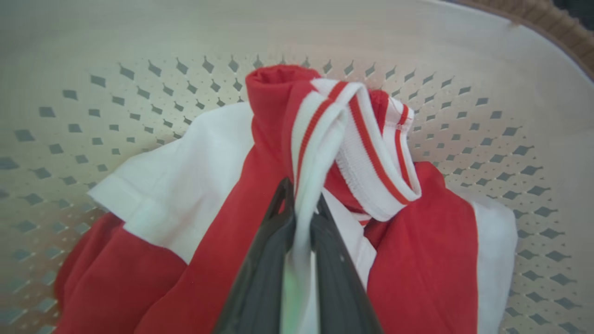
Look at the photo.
Query: What distance is the spot at (224, 22) from the camera at? Answer in a sentence.
Result: The camera is separated from the spot at (224, 22) by 8.9 centimetres.
Query: What distance is the spot at (497, 98) from the camera at? Answer in a sentence.
Result: The camera is separated from the spot at (497, 98) by 12.5 centimetres.
Query: What distance is the spot at (99, 40) from the camera at? Answer in a sentence.
Result: The camera is separated from the spot at (99, 40) by 8.3 centimetres.
Query: What distance is the spot at (75, 212) from the camera at? Answer in a sentence.
Result: The camera is separated from the spot at (75, 212) by 11.9 centimetres.
Query: What distance is the spot at (384, 46) from the camera at? Answer in a sentence.
Result: The camera is separated from the spot at (384, 46) by 10.8 centimetres.
Query: What distance is the spot at (420, 100) from the camera at? Answer in a sentence.
Result: The camera is separated from the spot at (420, 100) by 14.3 centimetres.
Query: the depth at the spot at (103, 178)? Answer in a sentence.
Result: The distance between the camera and the spot at (103, 178) comes out to 13.5 centimetres.
Query: Could you tell me how far apart the spot at (99, 40) and the spot at (497, 98) really are? Answer in a sentence.
Result: The estimated distance from the spot at (497, 98) to the spot at (99, 40) is 19.6 centimetres.
